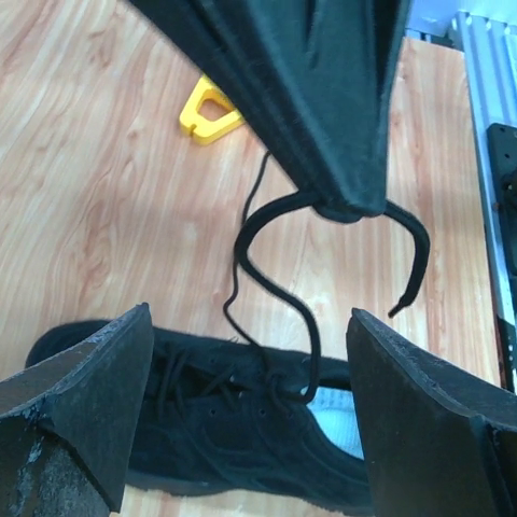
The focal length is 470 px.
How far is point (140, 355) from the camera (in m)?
0.133
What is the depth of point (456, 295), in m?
0.441
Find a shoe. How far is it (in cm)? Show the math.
Pixel: (231, 435)
Edge pixels: (250, 489), (273, 349)
Size in pixels = sqrt((273 - 250)^2 + (489 - 349)^2) = 142 px
Physical size ≈ 8.6 cm
Depth = focal length * physical size / size in pixels = 470 * 8.6 / 142 = 28.5 cm
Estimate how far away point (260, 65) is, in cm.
9.6
